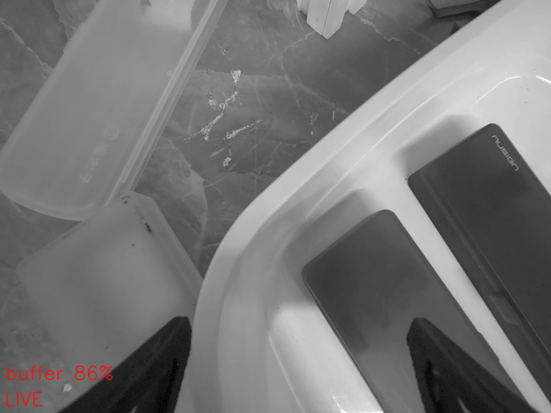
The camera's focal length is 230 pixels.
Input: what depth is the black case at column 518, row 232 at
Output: Depth: 0.14 m.
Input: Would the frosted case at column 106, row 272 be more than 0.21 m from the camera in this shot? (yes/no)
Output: no
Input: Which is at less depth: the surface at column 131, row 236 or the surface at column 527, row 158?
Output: The surface at column 131, row 236.
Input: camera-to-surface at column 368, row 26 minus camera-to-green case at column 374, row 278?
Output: by 0.06 m
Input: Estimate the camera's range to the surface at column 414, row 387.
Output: That's 0.13 m.
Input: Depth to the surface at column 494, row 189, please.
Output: Depth: 0.14 m.
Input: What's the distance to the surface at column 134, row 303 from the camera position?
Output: I'd say 0.13 m.
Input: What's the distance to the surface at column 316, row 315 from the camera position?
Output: Roughly 0.15 m.
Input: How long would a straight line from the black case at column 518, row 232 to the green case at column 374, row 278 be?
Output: Estimated: 0.10 m.
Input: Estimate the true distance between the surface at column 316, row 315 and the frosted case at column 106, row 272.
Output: Best guess: 0.13 m.
